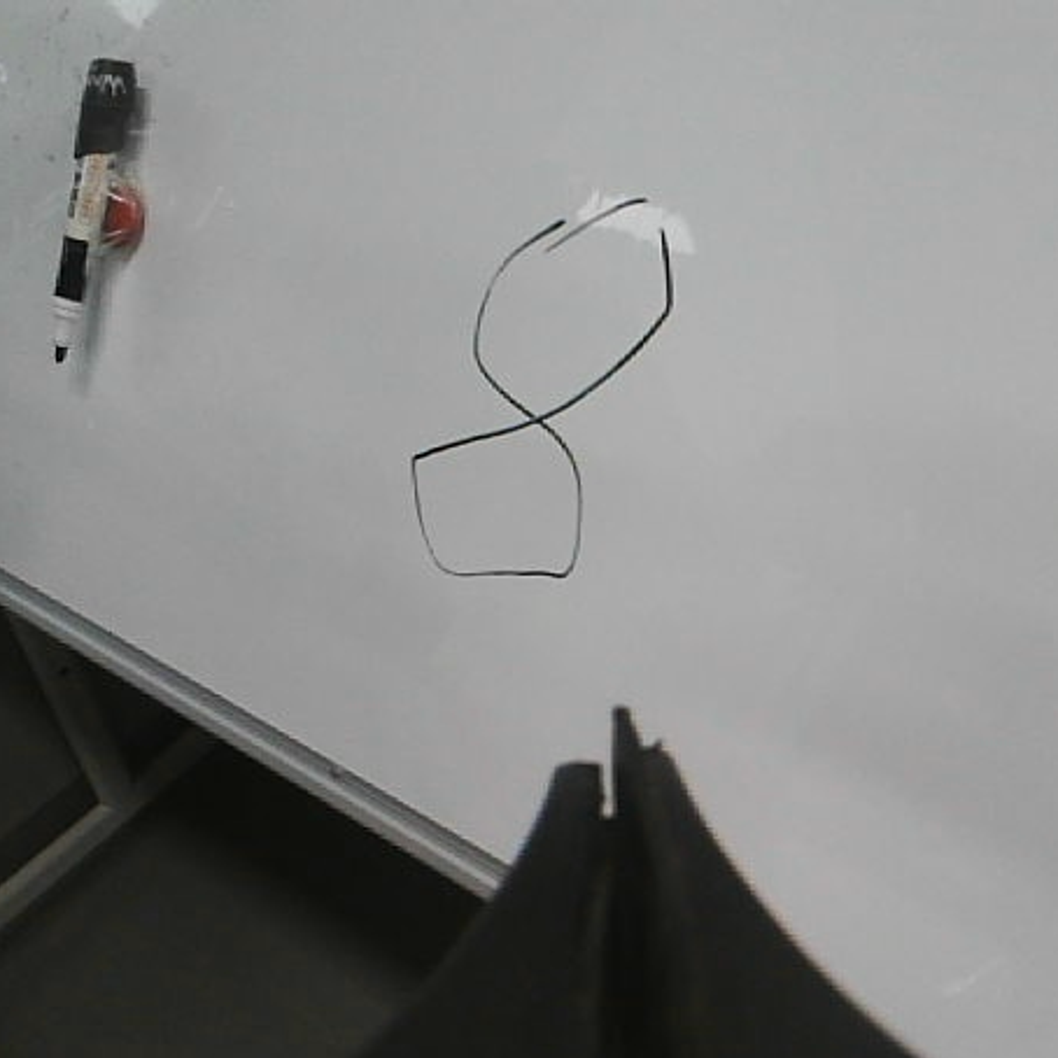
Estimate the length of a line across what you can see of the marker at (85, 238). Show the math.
Physical size: about 14.1 cm
Edges: (66, 354), (114, 62)
Size in the image = sqrt((114 - 66)^2 + (354 - 62)^2) = 296 px
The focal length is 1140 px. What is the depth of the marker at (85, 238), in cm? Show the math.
Distance from the camera = focal length * physical size / size in the image = 1140 * 14.1 / 296 = 54.3 cm
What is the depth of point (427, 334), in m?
0.467
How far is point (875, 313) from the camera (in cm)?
37.1
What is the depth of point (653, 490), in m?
0.417
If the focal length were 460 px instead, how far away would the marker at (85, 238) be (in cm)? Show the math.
Distance from the camera = focal length * physical size / size in the image = 460 * 14.1 / 296 = 21.9 cm
